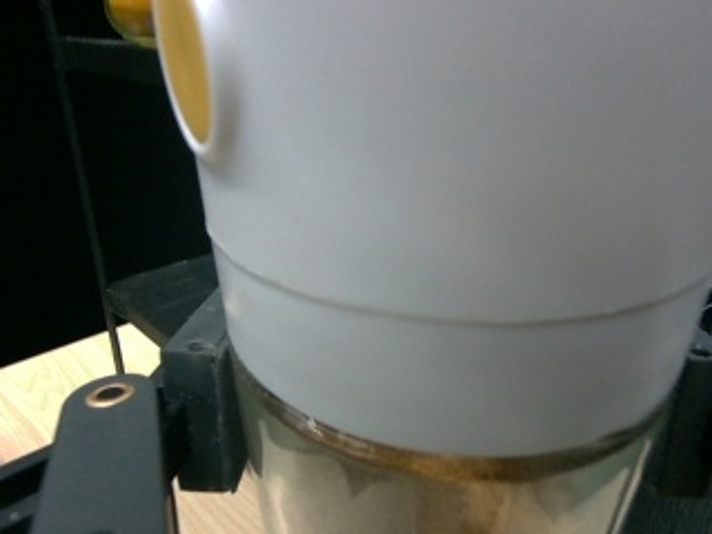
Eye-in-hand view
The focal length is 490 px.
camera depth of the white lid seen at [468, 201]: 0.043 meters.
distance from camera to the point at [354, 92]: 0.042 meters.
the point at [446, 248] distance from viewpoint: 0.045 meters.
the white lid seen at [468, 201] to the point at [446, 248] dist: 0.005 meters.
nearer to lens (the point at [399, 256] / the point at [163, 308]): The point at [399, 256].
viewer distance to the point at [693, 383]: 0.070 meters.
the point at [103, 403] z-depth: 0.067 meters.
